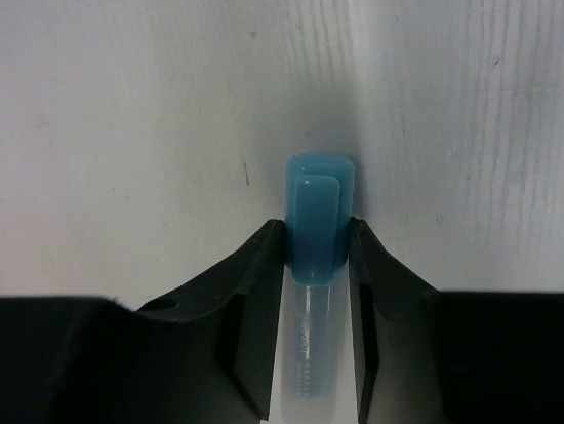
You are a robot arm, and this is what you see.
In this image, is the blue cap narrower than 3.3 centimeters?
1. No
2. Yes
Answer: 2.
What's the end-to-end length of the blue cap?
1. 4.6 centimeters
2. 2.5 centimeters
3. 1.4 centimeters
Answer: 1.
